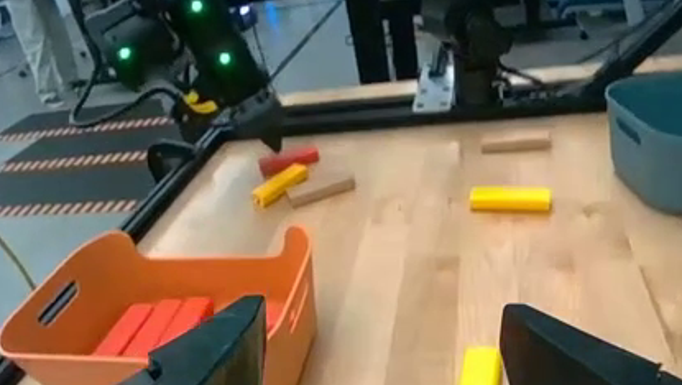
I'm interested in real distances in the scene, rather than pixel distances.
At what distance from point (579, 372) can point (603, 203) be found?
18.45 inches

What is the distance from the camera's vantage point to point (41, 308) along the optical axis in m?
0.39

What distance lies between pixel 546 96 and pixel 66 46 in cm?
412.6

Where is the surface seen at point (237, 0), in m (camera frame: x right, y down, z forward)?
(-0.239, -0.440, 1.271)

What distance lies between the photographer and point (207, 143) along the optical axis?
75.7 centimetres

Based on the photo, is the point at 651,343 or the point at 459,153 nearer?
the point at 651,343

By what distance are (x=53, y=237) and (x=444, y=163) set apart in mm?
2302

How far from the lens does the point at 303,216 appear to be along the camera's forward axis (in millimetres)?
575

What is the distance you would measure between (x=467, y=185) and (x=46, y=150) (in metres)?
3.51

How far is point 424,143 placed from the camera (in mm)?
667

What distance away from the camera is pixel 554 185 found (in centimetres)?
53.5

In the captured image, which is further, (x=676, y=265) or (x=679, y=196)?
(x=679, y=196)

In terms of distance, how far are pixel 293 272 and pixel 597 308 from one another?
231 millimetres

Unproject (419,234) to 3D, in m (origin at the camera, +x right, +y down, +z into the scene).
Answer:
(0.075, 0.040, 0.505)

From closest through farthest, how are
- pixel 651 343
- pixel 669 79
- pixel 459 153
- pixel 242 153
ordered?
pixel 651 343 → pixel 669 79 → pixel 459 153 → pixel 242 153

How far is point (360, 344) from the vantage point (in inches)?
15.59

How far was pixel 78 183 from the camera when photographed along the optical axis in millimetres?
2899

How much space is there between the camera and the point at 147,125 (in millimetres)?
3485

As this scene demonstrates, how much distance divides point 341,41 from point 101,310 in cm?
372.4

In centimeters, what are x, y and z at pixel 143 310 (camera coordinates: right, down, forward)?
(-16.8, 10.1, 45.0)

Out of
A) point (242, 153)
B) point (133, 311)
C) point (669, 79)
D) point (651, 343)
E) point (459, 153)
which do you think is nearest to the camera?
point (651, 343)

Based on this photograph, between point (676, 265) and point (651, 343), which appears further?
point (676, 265)

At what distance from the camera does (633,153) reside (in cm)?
48.0
